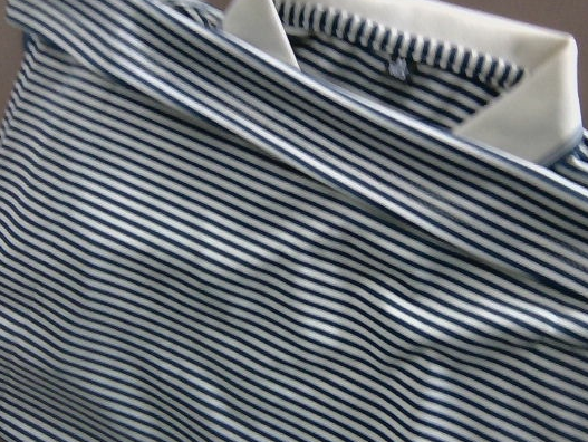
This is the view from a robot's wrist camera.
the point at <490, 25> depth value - 25 cm.
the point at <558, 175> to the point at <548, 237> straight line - 3 cm.
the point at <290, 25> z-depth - 28 cm.
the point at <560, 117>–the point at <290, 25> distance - 15 cm.
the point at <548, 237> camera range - 25 cm.
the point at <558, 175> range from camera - 25 cm.
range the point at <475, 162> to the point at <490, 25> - 7 cm.
